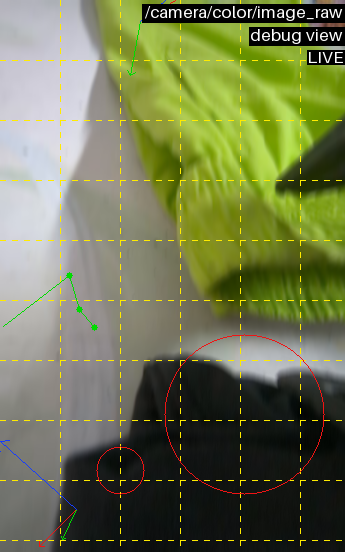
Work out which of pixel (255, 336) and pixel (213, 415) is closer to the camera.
pixel (213, 415)
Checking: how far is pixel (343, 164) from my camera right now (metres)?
0.083
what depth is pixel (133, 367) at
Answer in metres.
0.097
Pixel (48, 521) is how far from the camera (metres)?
0.068
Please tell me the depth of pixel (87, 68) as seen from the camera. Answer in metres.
0.223
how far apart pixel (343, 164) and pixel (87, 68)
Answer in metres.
0.246
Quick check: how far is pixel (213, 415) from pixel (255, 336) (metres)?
0.053
